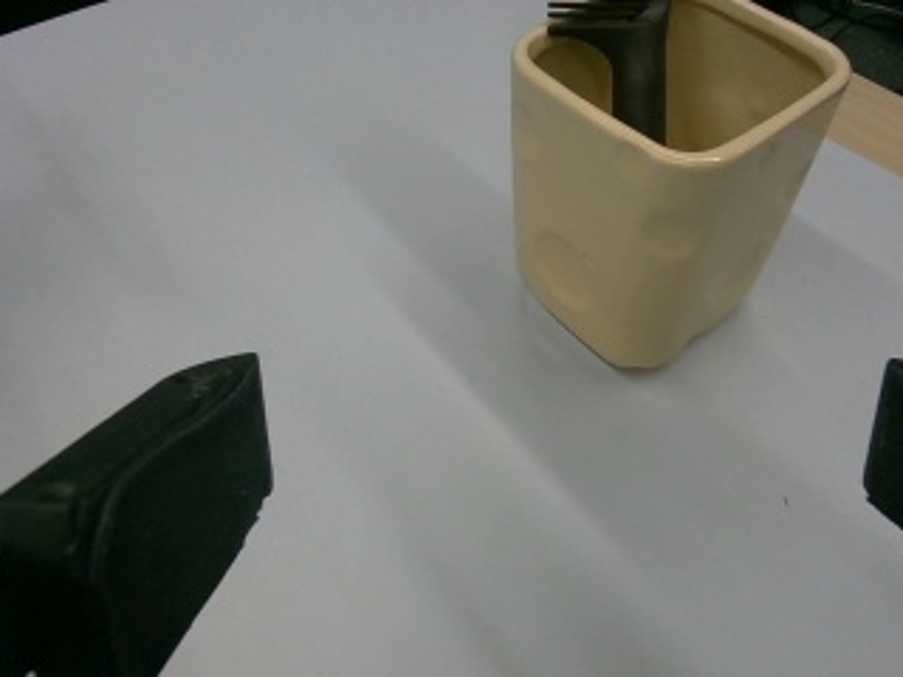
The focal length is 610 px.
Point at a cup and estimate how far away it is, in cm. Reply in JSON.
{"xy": [647, 218], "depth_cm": 17.2}
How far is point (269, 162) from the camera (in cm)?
32.6
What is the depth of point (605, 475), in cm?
22.4
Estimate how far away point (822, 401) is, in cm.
23.8
